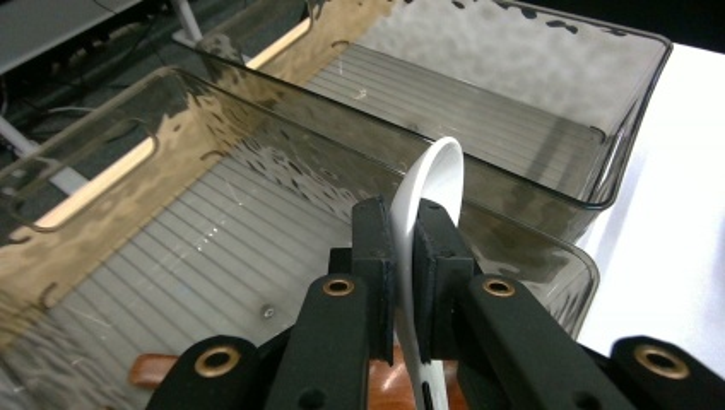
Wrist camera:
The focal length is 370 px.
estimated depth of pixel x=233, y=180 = 270 mm
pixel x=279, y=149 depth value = 227 mm
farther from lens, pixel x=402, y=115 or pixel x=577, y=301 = Pixel x=402, y=115
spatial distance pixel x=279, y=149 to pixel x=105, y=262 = 137 mm
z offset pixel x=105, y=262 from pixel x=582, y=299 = 106 mm
